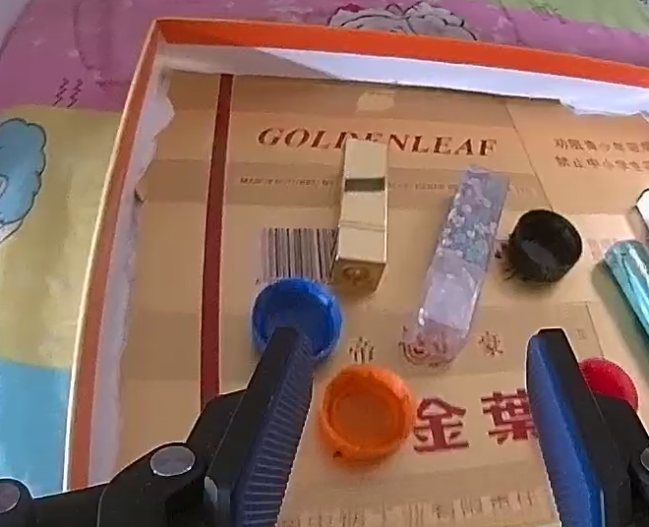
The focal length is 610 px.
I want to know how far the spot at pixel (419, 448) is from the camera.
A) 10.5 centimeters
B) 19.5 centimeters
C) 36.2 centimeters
B
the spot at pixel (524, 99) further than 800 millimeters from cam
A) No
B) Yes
A
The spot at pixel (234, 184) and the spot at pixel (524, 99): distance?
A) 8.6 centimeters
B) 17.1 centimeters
B
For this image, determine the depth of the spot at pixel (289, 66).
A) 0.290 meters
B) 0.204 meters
A
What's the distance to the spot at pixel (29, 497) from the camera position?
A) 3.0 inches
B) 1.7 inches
A
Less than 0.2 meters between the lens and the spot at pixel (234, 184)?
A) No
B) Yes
A
